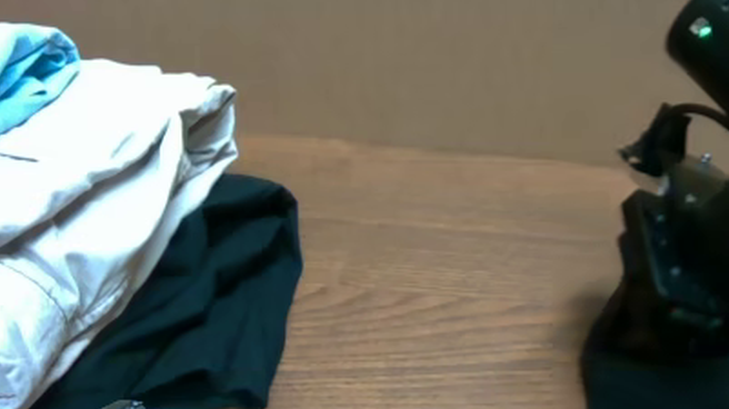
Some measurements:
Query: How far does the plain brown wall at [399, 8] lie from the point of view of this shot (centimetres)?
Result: About 56.2 cm.
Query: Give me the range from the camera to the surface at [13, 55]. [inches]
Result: About 12.7 in.
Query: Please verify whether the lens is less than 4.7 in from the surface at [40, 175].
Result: No.
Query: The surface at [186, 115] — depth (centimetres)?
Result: About 35.4 cm.
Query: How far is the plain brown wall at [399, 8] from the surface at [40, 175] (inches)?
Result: About 14.8 in.
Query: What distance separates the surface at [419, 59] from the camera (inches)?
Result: About 23.0 in.
